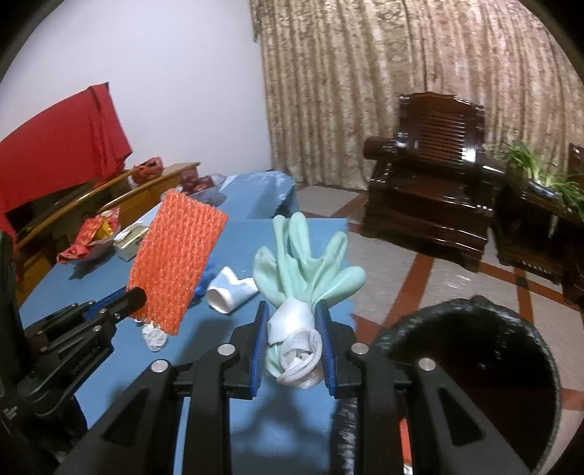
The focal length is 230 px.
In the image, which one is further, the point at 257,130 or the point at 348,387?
the point at 257,130

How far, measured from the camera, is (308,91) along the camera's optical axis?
1872mm

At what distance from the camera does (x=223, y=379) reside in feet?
0.214

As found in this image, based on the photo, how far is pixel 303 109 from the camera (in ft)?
6.610

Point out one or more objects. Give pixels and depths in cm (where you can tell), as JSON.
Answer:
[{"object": "sleeve", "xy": [175, 259], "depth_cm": 17.7}, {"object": "black trash bin", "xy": [482, 351]}, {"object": "potted plant", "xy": [548, 175]}, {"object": "pale green rubber glove", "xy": [310, 263], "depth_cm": 14.3}]

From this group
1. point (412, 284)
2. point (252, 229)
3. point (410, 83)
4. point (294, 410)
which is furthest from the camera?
point (410, 83)

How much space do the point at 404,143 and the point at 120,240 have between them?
1791 millimetres

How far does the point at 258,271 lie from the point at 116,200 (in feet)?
4.667

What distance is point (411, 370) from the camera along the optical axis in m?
0.064

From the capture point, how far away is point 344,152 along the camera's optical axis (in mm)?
2048

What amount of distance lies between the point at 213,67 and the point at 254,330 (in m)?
2.461

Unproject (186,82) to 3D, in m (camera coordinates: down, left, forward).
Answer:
(-1.496, 0.954, 1.437)

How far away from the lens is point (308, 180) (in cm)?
243.1

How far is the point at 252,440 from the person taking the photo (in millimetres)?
176

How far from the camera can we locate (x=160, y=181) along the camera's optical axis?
127.3 centimetres

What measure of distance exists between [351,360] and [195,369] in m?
0.056

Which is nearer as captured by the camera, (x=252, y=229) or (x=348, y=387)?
(x=348, y=387)

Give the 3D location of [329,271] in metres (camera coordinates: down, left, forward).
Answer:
(0.015, -0.024, 0.148)
